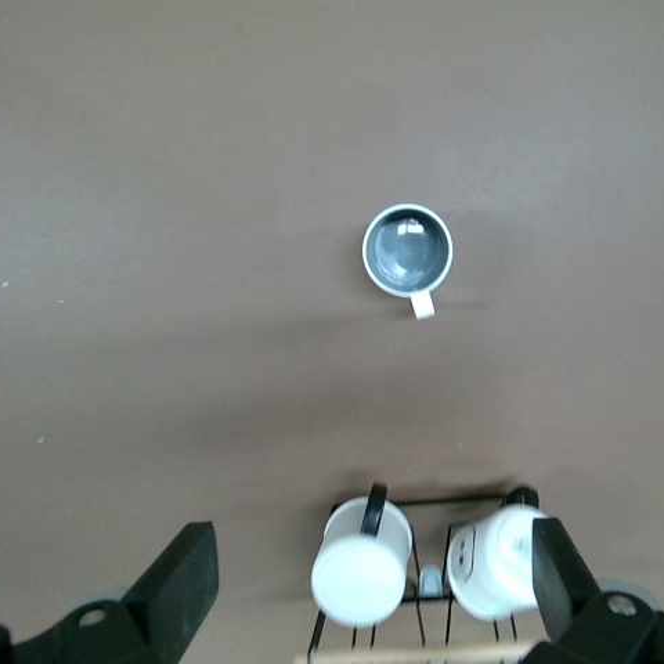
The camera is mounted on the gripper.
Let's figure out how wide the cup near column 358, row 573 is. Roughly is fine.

I'd estimate 3 inches.

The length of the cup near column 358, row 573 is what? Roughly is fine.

It's about 5 inches long.

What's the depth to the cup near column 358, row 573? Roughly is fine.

That's 19 inches.

